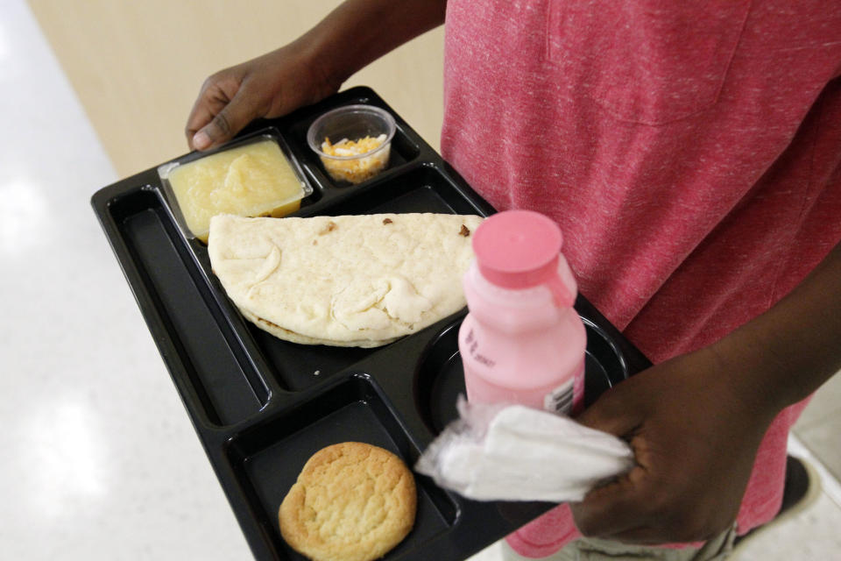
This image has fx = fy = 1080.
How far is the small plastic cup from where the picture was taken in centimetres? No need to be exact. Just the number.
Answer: 85
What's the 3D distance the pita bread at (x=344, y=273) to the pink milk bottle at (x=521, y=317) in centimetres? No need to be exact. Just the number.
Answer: 24
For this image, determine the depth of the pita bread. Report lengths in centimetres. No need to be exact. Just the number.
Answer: 71
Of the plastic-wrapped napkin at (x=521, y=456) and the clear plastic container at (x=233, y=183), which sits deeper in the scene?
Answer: clear plastic container
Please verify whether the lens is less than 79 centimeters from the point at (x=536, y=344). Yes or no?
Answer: yes
